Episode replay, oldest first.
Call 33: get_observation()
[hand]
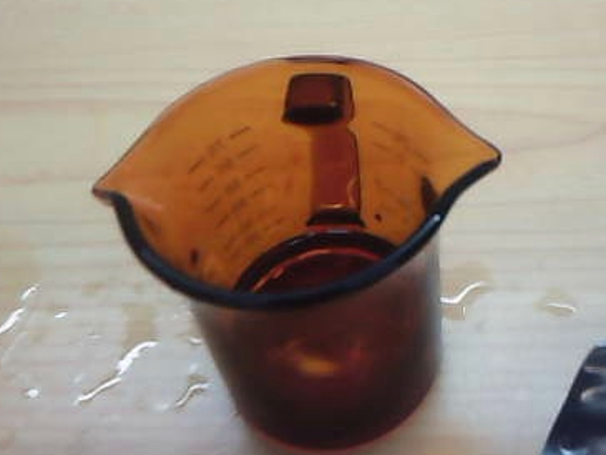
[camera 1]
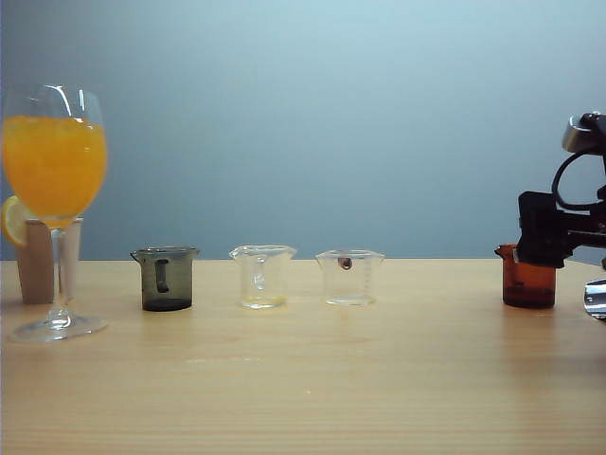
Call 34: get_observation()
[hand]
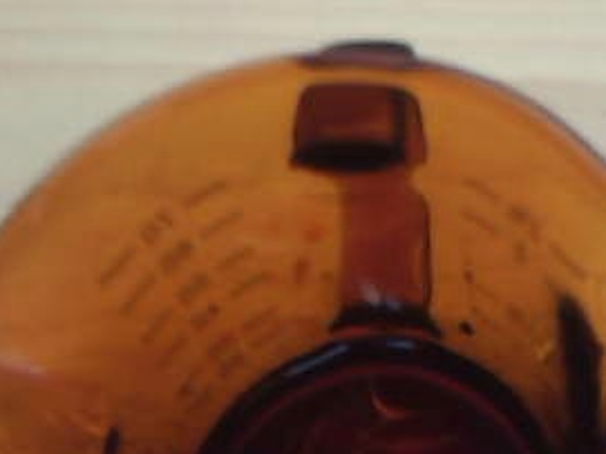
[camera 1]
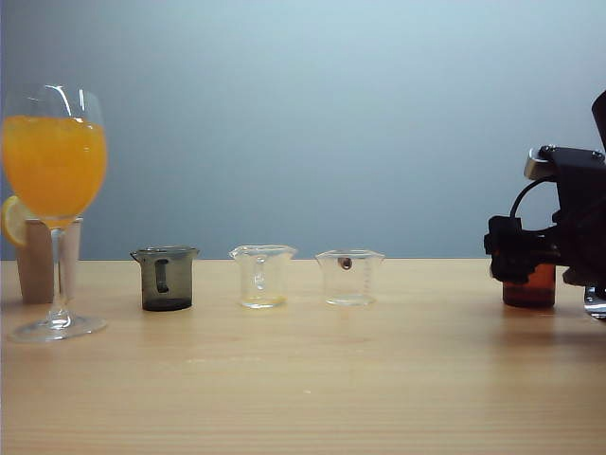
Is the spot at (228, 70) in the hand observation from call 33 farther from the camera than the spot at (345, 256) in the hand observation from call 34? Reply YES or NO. YES
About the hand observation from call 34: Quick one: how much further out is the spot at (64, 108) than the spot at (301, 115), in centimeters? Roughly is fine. 9 cm
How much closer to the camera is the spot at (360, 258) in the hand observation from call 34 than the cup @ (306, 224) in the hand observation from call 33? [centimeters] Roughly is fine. 6 cm
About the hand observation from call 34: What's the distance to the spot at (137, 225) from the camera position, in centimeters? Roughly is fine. 11 cm
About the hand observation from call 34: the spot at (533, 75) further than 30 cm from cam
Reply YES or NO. NO
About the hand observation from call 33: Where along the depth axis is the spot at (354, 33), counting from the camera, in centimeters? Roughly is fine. 25 cm
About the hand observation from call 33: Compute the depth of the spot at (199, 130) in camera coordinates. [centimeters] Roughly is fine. 15 cm
